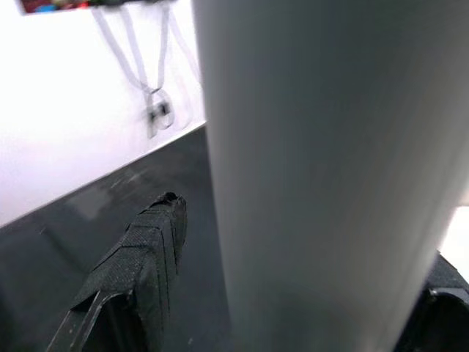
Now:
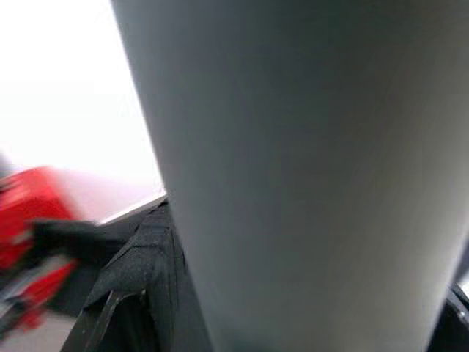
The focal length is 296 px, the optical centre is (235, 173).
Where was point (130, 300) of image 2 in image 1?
on the gripper
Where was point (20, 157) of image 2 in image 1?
out of view
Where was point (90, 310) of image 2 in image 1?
on the gripper
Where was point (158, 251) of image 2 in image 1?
on the gripper
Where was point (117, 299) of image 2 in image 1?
on the gripper
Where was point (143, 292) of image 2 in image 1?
on the gripper
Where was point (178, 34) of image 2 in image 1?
out of view
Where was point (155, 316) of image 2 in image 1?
on the gripper
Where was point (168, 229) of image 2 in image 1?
on the gripper
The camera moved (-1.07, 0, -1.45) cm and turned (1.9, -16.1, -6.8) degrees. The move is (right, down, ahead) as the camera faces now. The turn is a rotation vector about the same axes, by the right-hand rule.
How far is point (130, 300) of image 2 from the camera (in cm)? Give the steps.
Same point in image 1: it moves with the camera, so can't triangulate
Estimated depth ≈ 6.1 cm
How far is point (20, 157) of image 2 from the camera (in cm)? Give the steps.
Same point in image 1: out of view, so can't triangulate
Estimated depth ≈ 90.0 cm
